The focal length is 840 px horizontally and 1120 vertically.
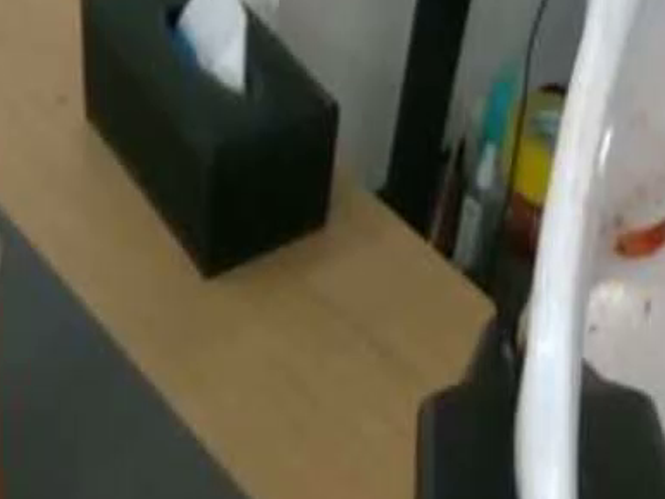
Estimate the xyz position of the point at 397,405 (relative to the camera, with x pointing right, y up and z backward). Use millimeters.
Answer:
(51, -91, -640)

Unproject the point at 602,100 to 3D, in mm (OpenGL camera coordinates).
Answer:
(38, 16, -115)

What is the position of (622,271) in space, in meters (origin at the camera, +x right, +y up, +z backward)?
(0.063, -0.003, -0.174)

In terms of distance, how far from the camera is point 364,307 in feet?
2.310

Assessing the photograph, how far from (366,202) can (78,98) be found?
27.4cm

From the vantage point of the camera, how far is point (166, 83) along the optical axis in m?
0.684

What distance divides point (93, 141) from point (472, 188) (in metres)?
0.435

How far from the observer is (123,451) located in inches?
22.68

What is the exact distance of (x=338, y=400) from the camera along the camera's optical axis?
634mm

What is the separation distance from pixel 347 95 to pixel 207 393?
0.421 meters

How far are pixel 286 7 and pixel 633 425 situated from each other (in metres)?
0.768

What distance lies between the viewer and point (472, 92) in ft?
3.397

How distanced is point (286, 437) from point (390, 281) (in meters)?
0.170

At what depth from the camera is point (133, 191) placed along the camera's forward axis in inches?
29.51

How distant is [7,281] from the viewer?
657 millimetres

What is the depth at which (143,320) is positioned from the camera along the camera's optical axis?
2.156 feet

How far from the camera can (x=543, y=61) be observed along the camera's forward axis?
1.144m

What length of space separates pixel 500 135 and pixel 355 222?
30.4 centimetres
